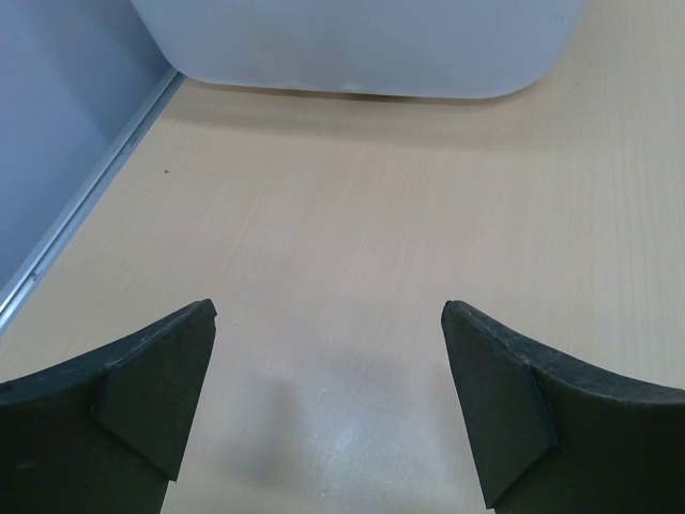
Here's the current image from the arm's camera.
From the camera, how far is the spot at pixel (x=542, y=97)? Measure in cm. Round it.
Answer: 27 cm.
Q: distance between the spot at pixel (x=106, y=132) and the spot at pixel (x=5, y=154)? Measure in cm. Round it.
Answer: About 8 cm.
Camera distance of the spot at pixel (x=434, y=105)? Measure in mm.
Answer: Maybe 282 mm.
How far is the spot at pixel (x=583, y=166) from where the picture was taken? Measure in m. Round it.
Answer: Its depth is about 0.24 m.
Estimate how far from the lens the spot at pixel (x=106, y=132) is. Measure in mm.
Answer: I'd say 326 mm.
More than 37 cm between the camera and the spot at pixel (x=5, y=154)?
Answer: no
